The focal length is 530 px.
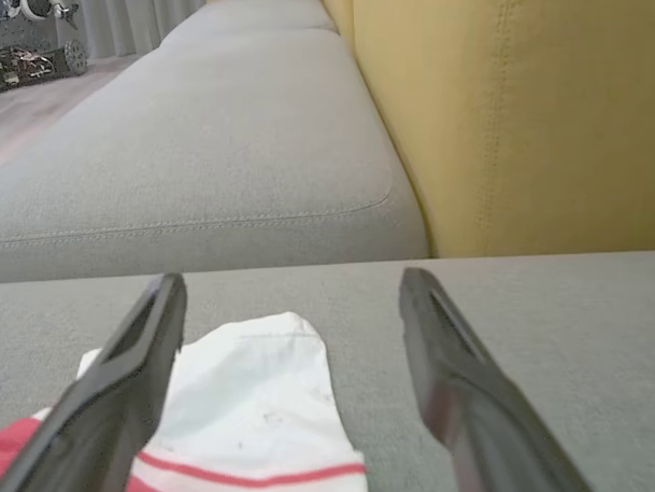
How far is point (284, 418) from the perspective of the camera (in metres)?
0.229

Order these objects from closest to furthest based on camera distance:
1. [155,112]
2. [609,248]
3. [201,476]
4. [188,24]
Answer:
[201,476]
[609,248]
[155,112]
[188,24]

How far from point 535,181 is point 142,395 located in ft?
1.453

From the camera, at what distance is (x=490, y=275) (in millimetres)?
357

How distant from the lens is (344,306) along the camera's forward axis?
325 millimetres

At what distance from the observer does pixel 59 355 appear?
0.289 metres

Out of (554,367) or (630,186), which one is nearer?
(554,367)

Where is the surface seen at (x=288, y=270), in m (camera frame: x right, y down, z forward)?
(-0.029, 0.018, 0.385)

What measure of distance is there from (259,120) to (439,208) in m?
0.281

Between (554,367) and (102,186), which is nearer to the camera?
(554,367)

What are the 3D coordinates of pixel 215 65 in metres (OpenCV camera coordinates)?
(-0.219, -0.353, 1.018)

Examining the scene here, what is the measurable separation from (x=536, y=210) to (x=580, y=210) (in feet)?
0.117

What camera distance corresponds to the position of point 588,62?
411 millimetres

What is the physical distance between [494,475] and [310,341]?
0.696ft

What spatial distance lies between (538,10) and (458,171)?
0.512ft

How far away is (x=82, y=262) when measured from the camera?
0.528 metres

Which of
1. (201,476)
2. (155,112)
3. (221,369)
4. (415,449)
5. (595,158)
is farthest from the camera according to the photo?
(155,112)

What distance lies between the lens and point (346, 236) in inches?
21.22

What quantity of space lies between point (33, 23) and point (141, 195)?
10.099 feet

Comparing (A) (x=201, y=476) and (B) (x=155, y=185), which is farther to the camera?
(B) (x=155, y=185)

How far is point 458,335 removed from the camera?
3.56 inches

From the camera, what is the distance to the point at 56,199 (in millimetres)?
561

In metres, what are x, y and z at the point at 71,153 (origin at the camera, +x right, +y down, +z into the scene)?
(-0.323, -0.117, 0.643)
